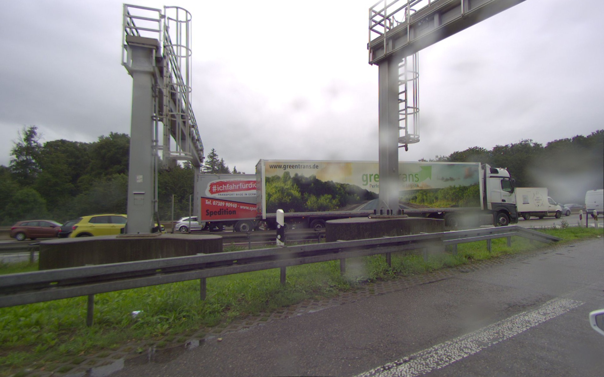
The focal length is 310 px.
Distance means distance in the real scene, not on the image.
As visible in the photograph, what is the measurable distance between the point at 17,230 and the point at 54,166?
229 ft

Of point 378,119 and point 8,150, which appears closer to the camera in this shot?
point 378,119

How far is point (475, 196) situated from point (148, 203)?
1803 centimetres

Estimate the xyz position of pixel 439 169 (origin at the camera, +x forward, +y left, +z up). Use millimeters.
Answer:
(18419, -8046, 1212)

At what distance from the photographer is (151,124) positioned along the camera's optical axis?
358 inches

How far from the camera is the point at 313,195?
16290 mm

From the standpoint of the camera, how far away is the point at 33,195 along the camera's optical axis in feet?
196

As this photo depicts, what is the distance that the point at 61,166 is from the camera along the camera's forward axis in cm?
7947

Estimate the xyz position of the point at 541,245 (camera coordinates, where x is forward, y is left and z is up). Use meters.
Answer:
(9.68, -7.42, -1.66)

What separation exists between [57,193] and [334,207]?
8825 centimetres

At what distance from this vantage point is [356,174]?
668 inches

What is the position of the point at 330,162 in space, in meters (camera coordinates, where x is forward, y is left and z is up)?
(16.63, -1.41, 1.45)

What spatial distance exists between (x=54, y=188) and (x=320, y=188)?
3467 inches

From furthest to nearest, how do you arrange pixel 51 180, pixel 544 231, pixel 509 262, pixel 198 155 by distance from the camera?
pixel 51 180 > pixel 198 155 > pixel 544 231 > pixel 509 262

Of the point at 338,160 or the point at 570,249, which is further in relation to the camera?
the point at 338,160

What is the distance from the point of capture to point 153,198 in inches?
356

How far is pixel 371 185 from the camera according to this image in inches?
677

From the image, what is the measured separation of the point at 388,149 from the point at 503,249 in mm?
4306

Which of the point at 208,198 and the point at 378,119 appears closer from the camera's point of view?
the point at 378,119

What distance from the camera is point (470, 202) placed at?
1882 cm

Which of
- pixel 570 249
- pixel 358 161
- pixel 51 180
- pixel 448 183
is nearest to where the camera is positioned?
pixel 570 249

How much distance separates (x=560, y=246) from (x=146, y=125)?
1302 centimetres

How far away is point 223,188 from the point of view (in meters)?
19.5
